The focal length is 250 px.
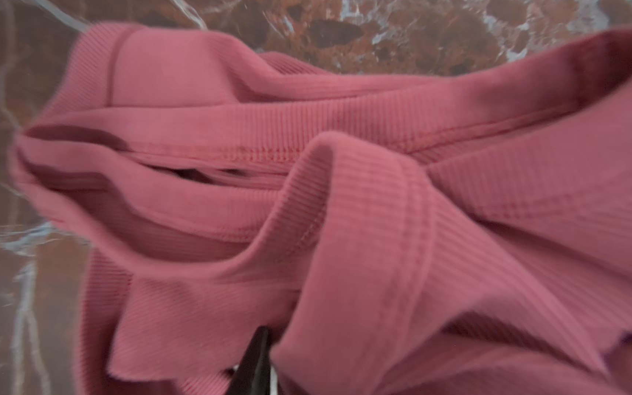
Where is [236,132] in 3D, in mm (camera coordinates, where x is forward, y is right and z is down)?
(97, -32, -24)

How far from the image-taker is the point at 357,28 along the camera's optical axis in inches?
5.21

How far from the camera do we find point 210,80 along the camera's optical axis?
0.103 meters

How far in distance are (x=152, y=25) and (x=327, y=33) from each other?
0.094 meters

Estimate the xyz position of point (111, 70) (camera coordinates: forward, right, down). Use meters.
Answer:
(0.104, -0.090, -0.052)

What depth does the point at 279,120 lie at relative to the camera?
98 millimetres

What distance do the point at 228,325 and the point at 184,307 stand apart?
0.072 ft

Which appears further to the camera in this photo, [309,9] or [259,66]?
[309,9]

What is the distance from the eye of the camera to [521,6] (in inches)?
5.36

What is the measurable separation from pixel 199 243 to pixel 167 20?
0.372 feet

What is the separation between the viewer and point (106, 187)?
0.107 meters

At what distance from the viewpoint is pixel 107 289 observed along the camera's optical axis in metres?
0.109

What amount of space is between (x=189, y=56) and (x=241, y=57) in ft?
0.071

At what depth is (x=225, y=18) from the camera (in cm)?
13.0

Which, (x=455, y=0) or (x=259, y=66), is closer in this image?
(x=259, y=66)

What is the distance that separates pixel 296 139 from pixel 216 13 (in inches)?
3.52

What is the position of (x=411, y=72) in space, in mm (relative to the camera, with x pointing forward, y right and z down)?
(131, 49, -60)

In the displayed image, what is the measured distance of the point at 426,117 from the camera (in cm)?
9.2

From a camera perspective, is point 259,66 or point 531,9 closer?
point 259,66

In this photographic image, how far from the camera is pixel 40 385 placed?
4.47 inches

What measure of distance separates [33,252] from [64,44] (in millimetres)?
104
